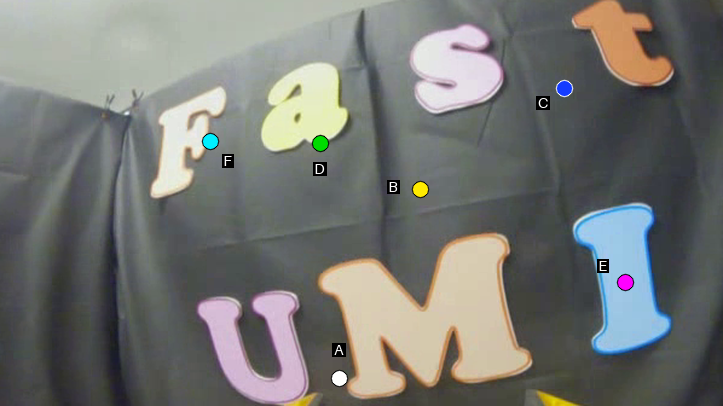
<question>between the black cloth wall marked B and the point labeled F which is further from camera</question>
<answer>the point labeled F</answer>
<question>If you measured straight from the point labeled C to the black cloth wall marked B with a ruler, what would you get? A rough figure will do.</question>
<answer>0.37 m</answer>
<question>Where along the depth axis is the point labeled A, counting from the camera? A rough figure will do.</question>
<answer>0.71 m</answer>
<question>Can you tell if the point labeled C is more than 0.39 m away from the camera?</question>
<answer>yes</answer>
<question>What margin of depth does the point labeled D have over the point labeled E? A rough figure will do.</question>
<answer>0.27 m</answer>
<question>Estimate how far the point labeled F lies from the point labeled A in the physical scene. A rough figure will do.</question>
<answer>0.73 m</answer>
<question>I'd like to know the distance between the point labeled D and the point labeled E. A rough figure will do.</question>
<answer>0.69 m</answer>
